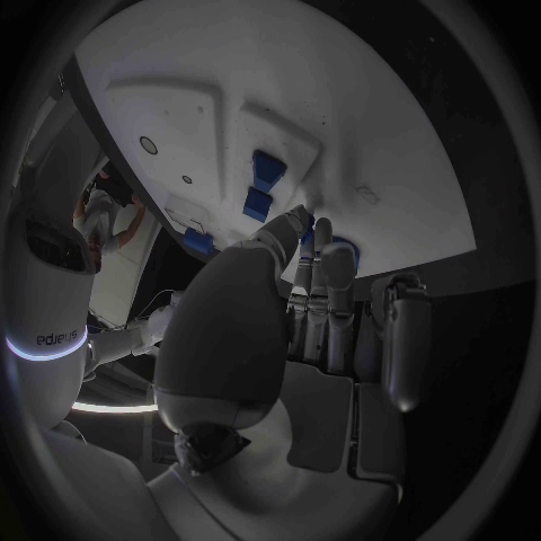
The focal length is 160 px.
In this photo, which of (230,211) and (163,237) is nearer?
(230,211)

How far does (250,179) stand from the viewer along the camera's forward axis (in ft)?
0.385

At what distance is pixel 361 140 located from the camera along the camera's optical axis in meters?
0.068

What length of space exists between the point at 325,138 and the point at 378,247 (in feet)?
0.386

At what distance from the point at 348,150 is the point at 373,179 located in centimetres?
2.6

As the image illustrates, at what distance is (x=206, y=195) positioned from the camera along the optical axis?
0.516 ft

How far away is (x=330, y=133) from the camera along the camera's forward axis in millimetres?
73

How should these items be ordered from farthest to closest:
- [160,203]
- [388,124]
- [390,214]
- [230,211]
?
[160,203], [230,211], [390,214], [388,124]

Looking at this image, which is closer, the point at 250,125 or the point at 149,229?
the point at 250,125

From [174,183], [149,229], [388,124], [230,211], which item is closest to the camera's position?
[388,124]

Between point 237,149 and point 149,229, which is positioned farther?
point 149,229

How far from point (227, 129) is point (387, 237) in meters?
0.160

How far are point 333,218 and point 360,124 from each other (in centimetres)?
8.3

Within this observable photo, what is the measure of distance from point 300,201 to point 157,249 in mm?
1656

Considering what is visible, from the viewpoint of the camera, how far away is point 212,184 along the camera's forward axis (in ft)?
0.448

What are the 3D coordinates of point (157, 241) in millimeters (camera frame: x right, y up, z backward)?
(-1192, 248, -1293)

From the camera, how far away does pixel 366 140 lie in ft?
0.217

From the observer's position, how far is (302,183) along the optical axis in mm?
116

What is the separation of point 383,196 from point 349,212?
3.4cm

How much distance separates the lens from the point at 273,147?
85mm

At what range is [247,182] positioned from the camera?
0.398 ft

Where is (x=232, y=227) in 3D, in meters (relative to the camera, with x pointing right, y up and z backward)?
(-0.065, 0.056, -0.232)

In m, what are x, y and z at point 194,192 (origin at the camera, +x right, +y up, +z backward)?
(-0.093, 0.075, -0.157)
